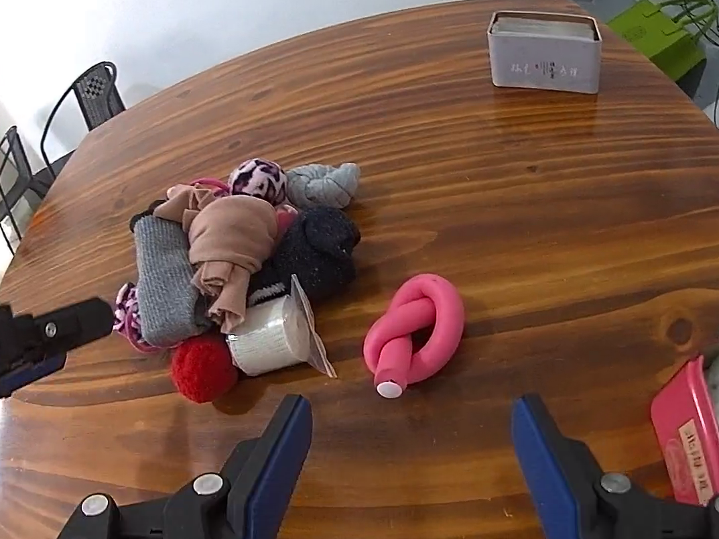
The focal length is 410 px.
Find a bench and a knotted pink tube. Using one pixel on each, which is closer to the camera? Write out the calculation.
Bench: pixel (553, 214), depth ≈ 26.4 cm
Knotted pink tube: pixel (415, 332), depth ≈ 22.1 cm
Comparison: 22.1 < 26.4
Closer: knotted pink tube
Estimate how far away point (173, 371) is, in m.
0.21
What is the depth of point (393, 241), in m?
0.28
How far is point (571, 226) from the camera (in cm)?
25.5
